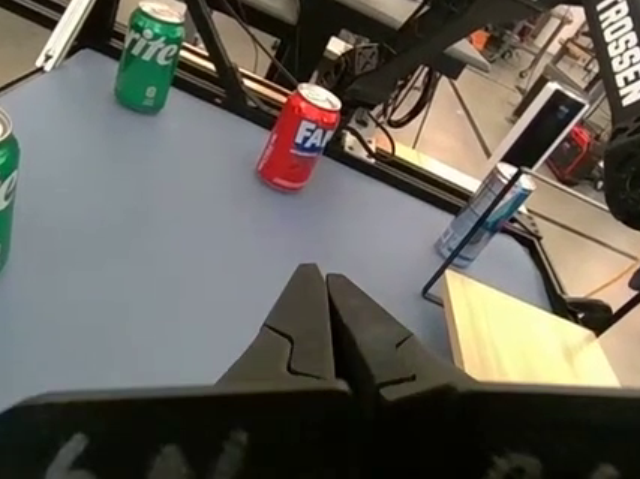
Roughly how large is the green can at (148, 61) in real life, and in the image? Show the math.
True size ≈ 13.0 cm
Opposite edges: (136, 111), (163, 5)
Apparent size = sqrt((163 - 136)^2 + (111 - 5)^2) = 109 px
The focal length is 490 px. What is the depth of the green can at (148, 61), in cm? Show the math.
Depth = focal length * true size / apparent size = 490 * 13.0 / 109 = 58.4 cm
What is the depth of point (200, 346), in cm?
38.4
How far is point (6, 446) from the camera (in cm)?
3.6
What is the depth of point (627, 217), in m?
0.317
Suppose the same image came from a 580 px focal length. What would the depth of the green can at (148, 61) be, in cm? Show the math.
Depth = focal length * true size / apparent size = 580 * 13.0 / 109 = 69.2 cm
